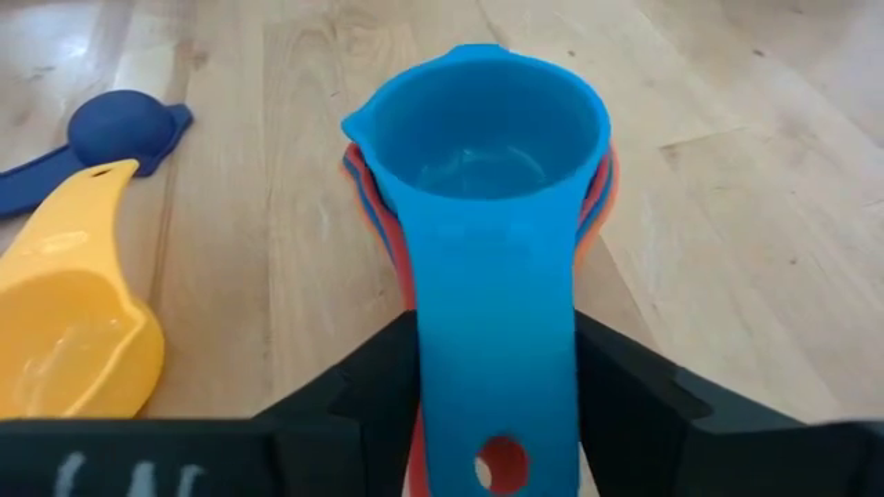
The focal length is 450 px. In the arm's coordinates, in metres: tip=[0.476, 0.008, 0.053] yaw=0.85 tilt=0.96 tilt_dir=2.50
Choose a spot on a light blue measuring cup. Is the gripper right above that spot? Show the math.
Light blue measuring cup: at (475, 152)
Spot straight below the gripper: (487, 327)
Error right in the image ~ 0.000 m
Error up in the image ~ 0.060 m
Image right, in the arm's axes = (cos(yaw), sin(yaw)) = (cos(0.85), sin(0.85)) = (0.660, 0.751)
Image up, in the arm's axes = (-sin(yaw), cos(yaw)) = (-0.751, 0.660)
Move = error right * image right + error up * image up = 0.000 * (0.660, 0.751) + 0.060 * (-0.751, 0.660) = (-0.045, 0.040) m
New position = tip + move = (0.476, 0.008) + (-0.045, 0.040) = (0.431, 0.048) m
Distance to move = sqrt((-0.045)**2 + 0.040**2) = 0.060 m
Lined up (within 0.02 m)? 0.060 >= 0.02, so no
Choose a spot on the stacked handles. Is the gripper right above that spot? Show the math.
Stacked handles: at (492, 401)
Spot straight below the gripper: (487, 327)
Error right in the image ~ 0.000 m
Error up in the image ~ -0.021 m
Image right, in the arm's axes = (cos(yaw), sin(yaw)) = (cos(0.85), sin(0.85)) = (0.660, 0.751)
Image up, in the arm's axes = (-sin(yaw), cos(yaw)) = (-0.751, 0.660)
Move = error right * image right + error up * image up = 0.000 * (0.660, 0.751) + (-0.021) * (-0.751, 0.660) = (0.016, -0.014) m
New position = tip + move = (0.476, 0.008) + (0.016, -0.014) = (0.492, -0.006) m
Distance to move = sqrt(0.016**2 + (-0.014)**2) = 0.021 m
Lined up (within 0.02 m)? 0.021 >= 0.02, so no
